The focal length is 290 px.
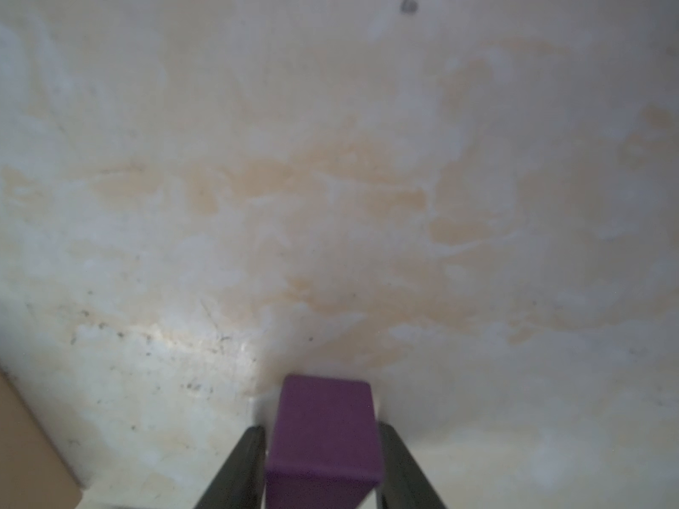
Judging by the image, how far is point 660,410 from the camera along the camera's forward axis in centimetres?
9.0

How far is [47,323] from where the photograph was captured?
0.079 meters

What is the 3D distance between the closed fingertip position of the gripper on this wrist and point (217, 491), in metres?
0.039

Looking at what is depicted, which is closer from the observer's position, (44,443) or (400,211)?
(400,211)

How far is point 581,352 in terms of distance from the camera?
0.083m

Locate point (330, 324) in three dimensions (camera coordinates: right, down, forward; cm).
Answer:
(-0.3, 1.8, 8.0)

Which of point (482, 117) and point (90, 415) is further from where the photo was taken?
point (90, 415)

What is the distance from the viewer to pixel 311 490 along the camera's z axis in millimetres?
66

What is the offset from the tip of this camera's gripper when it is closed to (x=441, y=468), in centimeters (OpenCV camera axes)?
(4.0, 1.5, 0.3)

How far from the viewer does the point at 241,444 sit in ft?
0.260

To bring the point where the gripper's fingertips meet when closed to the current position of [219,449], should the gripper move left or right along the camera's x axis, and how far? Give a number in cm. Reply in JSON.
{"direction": "left", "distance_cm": 3.6}

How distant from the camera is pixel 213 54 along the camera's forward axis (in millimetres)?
59

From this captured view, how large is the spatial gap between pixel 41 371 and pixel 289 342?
81 mm

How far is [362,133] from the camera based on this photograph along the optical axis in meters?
0.065

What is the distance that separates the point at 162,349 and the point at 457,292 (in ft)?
0.282

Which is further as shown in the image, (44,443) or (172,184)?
(44,443)

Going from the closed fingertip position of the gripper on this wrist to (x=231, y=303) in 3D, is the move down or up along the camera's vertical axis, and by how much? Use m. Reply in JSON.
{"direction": "up", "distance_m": 0.040}

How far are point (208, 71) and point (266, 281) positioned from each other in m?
0.047

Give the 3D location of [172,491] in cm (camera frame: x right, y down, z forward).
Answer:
(-6.3, 8.3, 10.1)

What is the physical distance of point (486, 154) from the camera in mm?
67

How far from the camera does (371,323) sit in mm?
80

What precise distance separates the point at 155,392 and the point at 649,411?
151 millimetres

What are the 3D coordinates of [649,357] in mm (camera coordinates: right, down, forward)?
(86, 27, 84)

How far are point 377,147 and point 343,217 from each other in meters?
0.017
